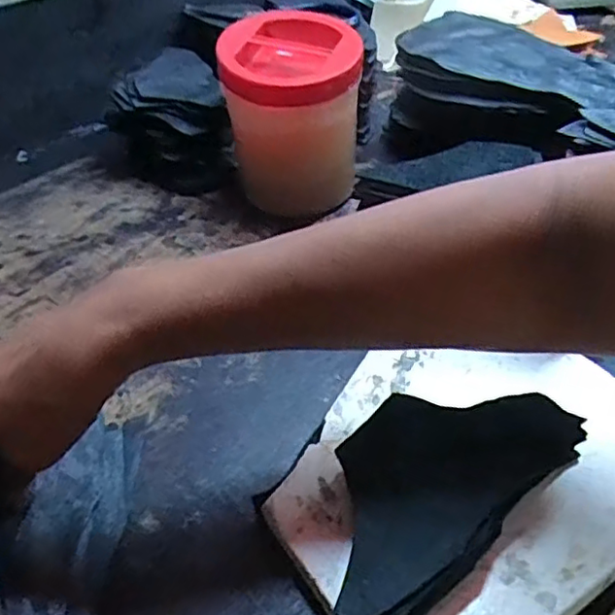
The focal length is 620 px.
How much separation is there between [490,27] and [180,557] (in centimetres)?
53.2

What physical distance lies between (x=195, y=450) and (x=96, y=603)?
0.342ft

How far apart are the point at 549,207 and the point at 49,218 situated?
49.7cm

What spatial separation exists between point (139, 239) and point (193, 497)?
0.279 metres

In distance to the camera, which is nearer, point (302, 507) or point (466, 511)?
point (466, 511)

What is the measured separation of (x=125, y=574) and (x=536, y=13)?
840 millimetres

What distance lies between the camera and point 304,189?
22.19 inches

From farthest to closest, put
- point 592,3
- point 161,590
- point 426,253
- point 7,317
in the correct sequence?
1. point 592,3
2. point 7,317
3. point 161,590
4. point 426,253

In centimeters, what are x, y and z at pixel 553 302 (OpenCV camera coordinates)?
(10.6, -0.2, 26.8)

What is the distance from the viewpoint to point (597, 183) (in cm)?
25.8

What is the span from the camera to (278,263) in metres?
0.274

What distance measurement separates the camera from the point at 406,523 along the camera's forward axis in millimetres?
293

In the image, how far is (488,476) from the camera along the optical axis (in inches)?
12.22

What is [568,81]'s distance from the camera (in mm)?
515

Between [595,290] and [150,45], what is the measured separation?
0.618 meters

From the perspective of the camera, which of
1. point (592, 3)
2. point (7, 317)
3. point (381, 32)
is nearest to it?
point (7, 317)

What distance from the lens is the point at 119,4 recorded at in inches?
26.30

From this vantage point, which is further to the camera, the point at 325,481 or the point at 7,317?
the point at 7,317

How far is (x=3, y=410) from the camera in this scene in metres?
0.272

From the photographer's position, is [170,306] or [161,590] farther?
[161,590]

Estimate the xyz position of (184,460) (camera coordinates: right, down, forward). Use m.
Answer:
(-0.077, 0.095, 0.389)

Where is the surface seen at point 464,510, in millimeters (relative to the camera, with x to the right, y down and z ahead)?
(75, 97, 296)

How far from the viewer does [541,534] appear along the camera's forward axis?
1.029 ft
